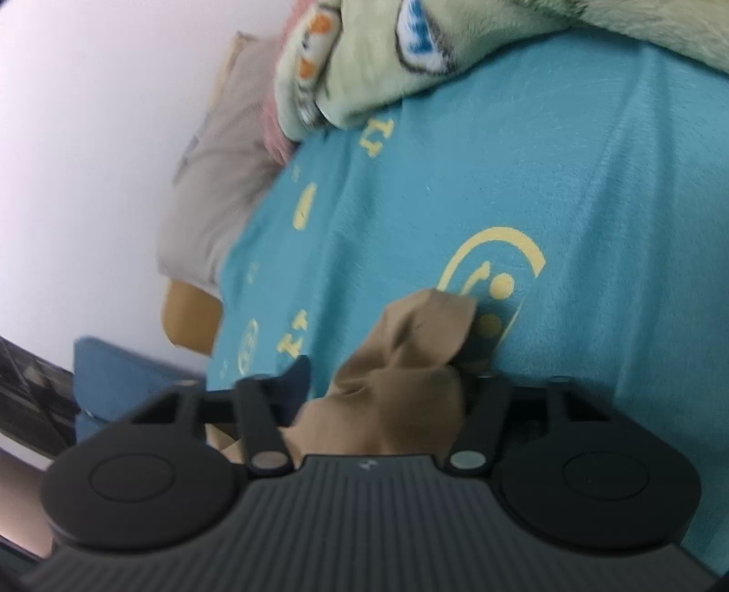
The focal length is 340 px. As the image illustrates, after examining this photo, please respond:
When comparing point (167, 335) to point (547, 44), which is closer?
point (547, 44)

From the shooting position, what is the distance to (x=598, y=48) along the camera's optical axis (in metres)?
0.097

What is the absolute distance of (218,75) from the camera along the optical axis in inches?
28.75

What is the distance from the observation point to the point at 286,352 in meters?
0.289

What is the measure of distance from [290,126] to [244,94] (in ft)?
1.239

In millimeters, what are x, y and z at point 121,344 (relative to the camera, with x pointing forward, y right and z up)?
(971, -901, -223)

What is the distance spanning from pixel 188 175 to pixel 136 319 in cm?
58.3

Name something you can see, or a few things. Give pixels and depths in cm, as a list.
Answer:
- bunched tan sleeve (410, 345): 11.4 cm

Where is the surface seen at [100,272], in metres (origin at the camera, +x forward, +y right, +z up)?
(0.852, -0.888, 0.037)

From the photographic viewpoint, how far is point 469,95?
18.4cm

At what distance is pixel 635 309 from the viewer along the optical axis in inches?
3.08

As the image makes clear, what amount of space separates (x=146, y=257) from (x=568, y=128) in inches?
43.45

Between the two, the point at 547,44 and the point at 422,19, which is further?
the point at 422,19

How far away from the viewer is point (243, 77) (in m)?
0.664

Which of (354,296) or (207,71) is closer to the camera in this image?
(354,296)

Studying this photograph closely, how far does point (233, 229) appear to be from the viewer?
696 mm

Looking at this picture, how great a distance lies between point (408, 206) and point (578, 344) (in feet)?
0.469

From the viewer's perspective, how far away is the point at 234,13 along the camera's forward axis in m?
0.692
